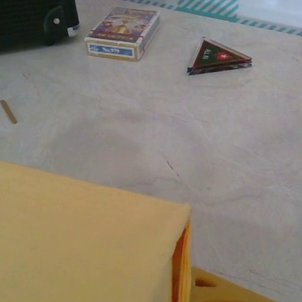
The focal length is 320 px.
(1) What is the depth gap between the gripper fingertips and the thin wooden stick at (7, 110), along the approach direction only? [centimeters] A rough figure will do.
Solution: 21
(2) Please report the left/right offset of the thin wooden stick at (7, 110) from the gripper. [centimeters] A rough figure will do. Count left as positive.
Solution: +14
